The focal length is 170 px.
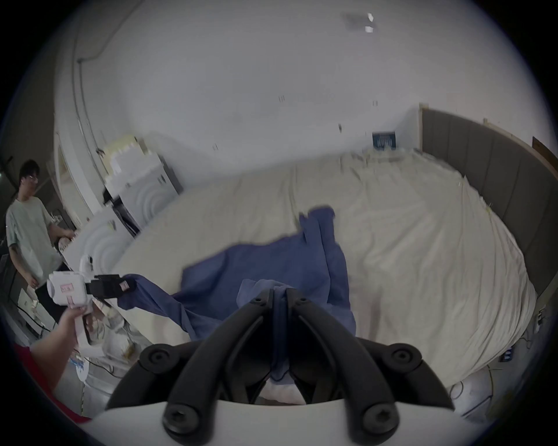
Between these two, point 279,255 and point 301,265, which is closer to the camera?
point 301,265

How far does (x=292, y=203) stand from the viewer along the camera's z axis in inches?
25.54

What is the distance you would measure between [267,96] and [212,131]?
1.745 ft

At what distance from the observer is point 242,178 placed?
1.091 meters

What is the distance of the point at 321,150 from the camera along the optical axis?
1079 mm

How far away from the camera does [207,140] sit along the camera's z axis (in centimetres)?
119.3

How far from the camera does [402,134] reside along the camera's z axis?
83.6 cm

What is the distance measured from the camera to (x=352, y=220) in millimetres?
484

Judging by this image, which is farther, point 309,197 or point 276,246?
point 309,197

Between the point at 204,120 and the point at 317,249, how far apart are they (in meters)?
1.317

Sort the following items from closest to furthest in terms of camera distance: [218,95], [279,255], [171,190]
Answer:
[279,255] < [218,95] < [171,190]

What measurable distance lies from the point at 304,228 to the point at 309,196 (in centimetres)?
21.1

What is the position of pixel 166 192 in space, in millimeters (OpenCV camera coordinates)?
(-1082, -300, 1337)

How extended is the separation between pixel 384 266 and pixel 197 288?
505mm

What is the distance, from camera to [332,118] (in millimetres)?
918

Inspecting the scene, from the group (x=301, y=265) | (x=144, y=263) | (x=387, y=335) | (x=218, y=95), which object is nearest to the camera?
(x=387, y=335)

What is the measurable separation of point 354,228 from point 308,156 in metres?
0.841

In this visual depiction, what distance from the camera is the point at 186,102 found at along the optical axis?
984mm

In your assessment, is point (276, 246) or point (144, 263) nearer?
point (276, 246)

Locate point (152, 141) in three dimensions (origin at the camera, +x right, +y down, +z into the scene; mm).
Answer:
(-1344, -862, 1268)

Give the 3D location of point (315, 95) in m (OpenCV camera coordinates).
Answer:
(0.236, -0.828, 0.843)

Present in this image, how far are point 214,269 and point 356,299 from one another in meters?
0.394

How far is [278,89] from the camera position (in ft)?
2.828
